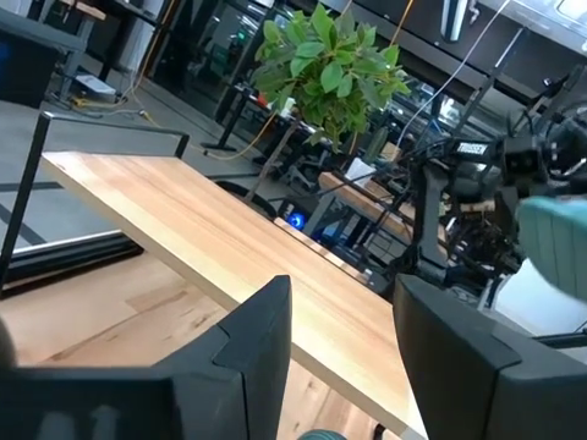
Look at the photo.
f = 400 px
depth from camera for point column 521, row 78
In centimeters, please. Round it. 406
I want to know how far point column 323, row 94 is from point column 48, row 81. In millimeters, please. 3414
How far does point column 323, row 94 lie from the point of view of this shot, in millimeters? 535
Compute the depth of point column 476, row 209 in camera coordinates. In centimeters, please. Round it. 62
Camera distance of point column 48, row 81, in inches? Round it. 125
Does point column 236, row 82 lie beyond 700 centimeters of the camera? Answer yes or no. No
